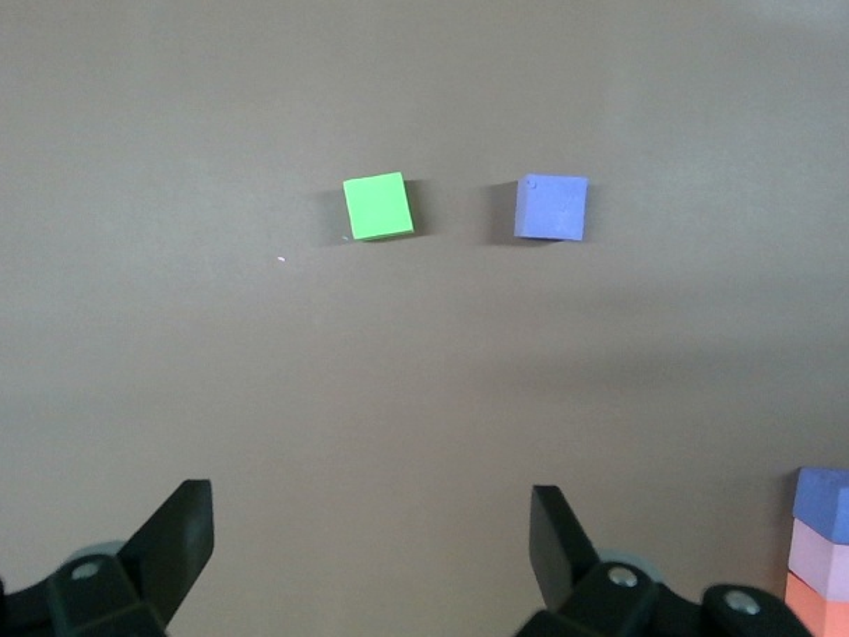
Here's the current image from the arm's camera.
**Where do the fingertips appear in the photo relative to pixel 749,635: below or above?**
above

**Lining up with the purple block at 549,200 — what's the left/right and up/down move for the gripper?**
right by 15.2 cm, then up by 13.6 cm

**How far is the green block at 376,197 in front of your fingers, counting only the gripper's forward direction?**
38.7 cm

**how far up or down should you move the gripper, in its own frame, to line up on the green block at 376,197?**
up by 13.8 cm

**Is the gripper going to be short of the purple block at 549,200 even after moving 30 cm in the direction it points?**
yes

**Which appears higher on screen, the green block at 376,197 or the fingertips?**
the green block at 376,197

